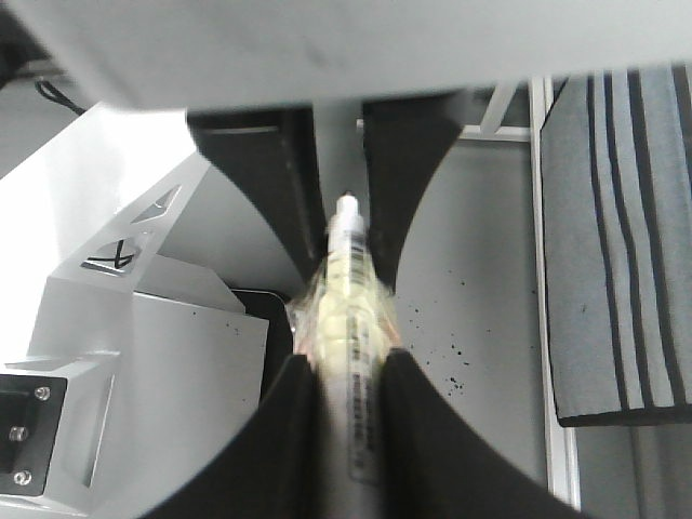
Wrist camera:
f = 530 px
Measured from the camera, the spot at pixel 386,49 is 7.2 cm away.
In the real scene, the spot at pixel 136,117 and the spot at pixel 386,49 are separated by 39.9 cm, point to point.
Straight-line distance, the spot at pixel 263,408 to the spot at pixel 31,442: 31.4 cm.
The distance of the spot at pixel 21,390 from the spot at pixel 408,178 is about 32.9 cm.
